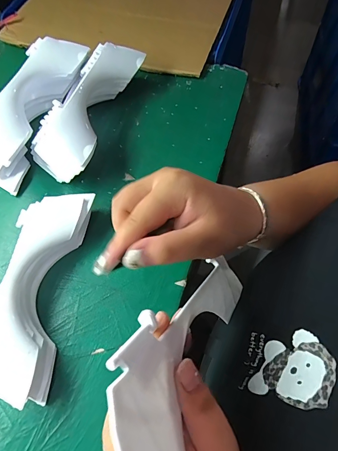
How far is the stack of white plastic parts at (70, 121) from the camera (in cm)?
52.3
